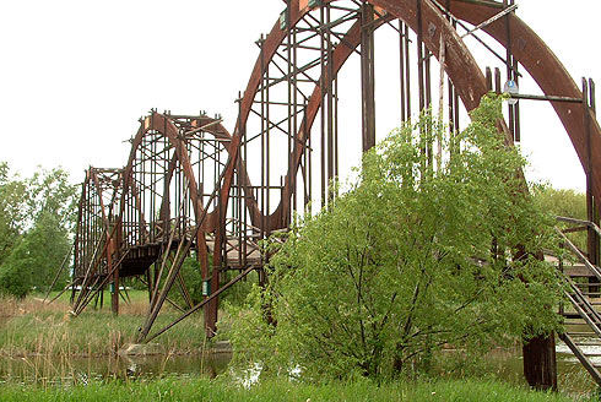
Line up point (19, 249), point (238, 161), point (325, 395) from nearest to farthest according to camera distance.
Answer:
point (325, 395) → point (238, 161) → point (19, 249)

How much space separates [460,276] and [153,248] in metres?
25.8

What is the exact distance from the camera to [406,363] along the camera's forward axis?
10289mm

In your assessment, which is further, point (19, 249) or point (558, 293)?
point (19, 249)

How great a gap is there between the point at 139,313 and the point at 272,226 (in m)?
12.1

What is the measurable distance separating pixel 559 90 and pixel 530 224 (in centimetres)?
566

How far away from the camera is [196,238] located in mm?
28770

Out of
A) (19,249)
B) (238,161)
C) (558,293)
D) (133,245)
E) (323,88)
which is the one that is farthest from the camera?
(19,249)

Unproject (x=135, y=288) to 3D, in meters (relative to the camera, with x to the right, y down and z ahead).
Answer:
(-12.43, 6.61, 59.65)

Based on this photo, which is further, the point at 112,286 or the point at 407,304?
the point at 112,286

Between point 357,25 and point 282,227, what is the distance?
773cm

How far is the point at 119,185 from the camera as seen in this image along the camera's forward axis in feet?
137

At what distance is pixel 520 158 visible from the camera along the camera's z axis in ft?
34.9

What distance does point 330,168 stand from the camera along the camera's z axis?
18683 millimetres

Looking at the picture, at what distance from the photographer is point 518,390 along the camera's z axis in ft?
31.4

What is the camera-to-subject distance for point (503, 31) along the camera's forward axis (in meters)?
16.4

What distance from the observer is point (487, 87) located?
1312cm

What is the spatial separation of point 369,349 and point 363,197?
1960 mm

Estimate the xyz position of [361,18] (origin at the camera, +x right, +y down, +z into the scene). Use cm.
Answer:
(143, -429, 1836)

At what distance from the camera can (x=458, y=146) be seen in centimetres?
1050

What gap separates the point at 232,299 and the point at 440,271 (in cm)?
2450

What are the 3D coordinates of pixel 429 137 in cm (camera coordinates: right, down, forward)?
(173, -84, 1039)
